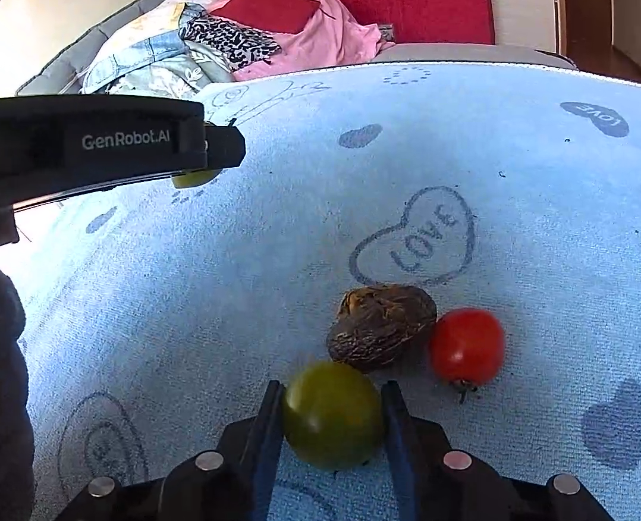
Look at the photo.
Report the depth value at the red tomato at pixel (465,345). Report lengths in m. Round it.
0.11m

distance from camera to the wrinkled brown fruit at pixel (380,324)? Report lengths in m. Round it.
0.12m

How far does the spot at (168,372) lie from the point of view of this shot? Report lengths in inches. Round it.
6in

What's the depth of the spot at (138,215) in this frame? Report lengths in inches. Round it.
11in

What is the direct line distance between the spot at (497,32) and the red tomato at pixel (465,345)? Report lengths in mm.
3223mm

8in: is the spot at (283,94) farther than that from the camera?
Yes

